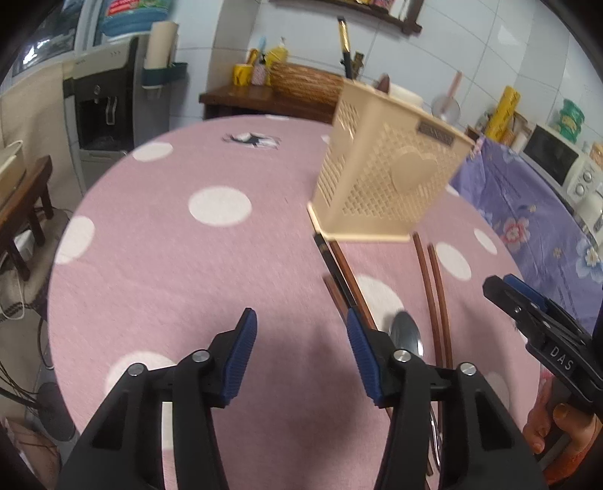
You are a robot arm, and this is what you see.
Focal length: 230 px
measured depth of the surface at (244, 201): 10.0 in
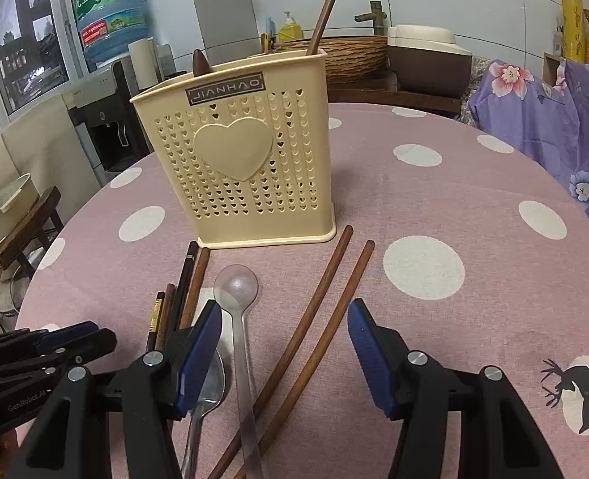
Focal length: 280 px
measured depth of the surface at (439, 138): 14.8 in
